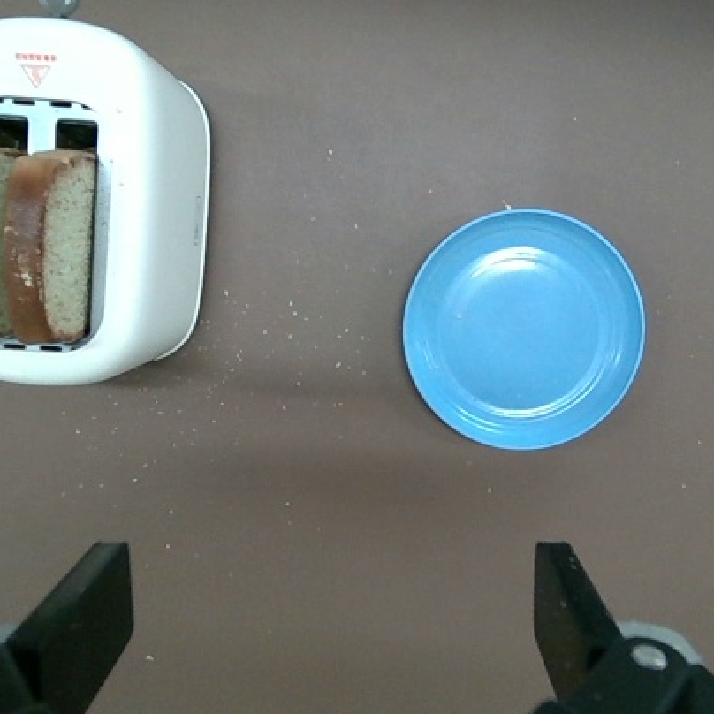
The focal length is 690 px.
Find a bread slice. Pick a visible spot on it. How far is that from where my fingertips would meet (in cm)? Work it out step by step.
Where the fingertips would meet: at (335, 556), depth ≈ 16.4 cm
Bread slice: at (48, 220), depth ≈ 34.1 cm
Ahead = object depth − fingertip depth = 34.1 − 16.4 = 17.7 cm
Right of the fingertips ≈ -15.5 cm
Down from the fingertips ≈ -10.1 cm
Straight-line distance = √(ahead² + right² + down²) = √(17.7² + (-15.5)² + (-10.1)²) = 25.6 cm
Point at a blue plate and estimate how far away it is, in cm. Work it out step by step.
Position in the image: (524, 308)
Edges: (438, 415), (609, 244)
Span in pixels = √((609 − 438)² + (415 − 244)²) = 242 px
Real span ≈ 19.7 cm
Distance = focal length × real span ÷ span in pixels = 690 × 19.7 ÷ 242 = 56.2 cm
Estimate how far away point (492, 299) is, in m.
0.573
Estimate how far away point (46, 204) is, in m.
0.338
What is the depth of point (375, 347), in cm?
57.9
